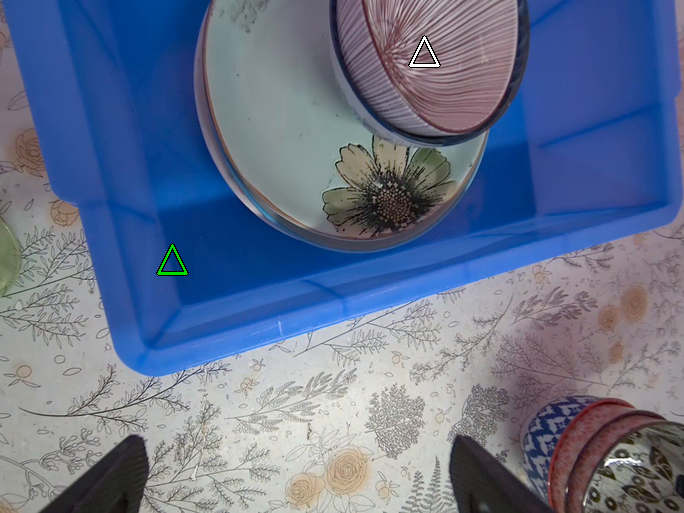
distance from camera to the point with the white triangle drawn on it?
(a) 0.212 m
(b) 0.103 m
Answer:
a
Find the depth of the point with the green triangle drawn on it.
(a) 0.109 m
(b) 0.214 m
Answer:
b
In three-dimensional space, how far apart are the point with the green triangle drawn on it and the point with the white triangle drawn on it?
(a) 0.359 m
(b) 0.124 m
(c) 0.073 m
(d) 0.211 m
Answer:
d
